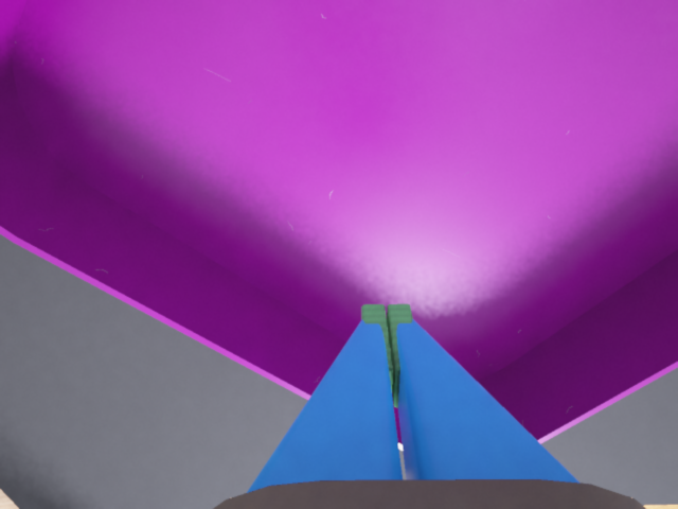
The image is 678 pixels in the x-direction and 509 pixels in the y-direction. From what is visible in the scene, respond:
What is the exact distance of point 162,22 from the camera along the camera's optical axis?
161 millimetres

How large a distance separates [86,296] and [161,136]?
0.111 m

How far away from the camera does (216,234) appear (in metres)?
0.210

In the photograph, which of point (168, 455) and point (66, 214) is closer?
point (66, 214)

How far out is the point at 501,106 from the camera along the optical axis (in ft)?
0.568

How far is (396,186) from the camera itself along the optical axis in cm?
19.3

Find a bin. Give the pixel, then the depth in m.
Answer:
(362, 179), 0.192 m

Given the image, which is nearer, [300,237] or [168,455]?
[300,237]

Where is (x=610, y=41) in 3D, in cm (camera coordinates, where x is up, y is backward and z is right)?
(7.9, -16.0, 10.1)

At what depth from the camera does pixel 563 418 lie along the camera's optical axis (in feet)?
0.674

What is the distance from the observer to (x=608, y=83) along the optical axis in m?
0.167

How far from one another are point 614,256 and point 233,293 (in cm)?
18.8

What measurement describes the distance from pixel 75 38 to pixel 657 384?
349 millimetres

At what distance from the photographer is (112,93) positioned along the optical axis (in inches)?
6.91

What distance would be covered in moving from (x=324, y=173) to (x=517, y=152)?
0.274ft

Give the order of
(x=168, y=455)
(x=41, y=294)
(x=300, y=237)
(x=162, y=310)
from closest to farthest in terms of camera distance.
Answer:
(x=162, y=310), (x=300, y=237), (x=41, y=294), (x=168, y=455)

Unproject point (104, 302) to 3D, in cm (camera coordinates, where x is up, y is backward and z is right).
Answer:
(-2.7, -23.9, -13.1)

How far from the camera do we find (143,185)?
7.75 inches
